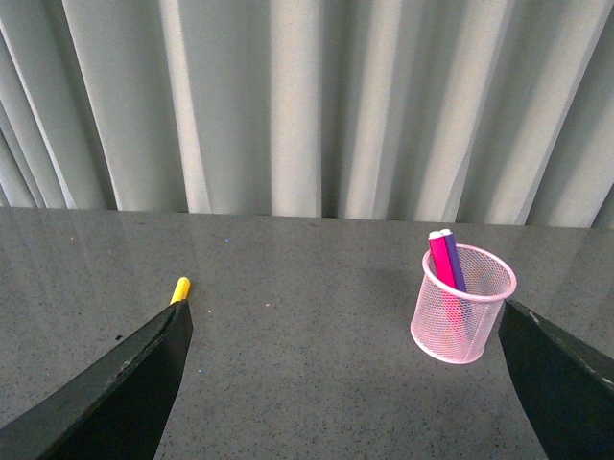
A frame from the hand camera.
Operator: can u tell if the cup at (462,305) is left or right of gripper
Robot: Right.
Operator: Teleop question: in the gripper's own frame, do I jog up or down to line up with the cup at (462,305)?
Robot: Down.
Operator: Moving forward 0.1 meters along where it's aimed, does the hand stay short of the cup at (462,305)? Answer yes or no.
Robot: Yes.
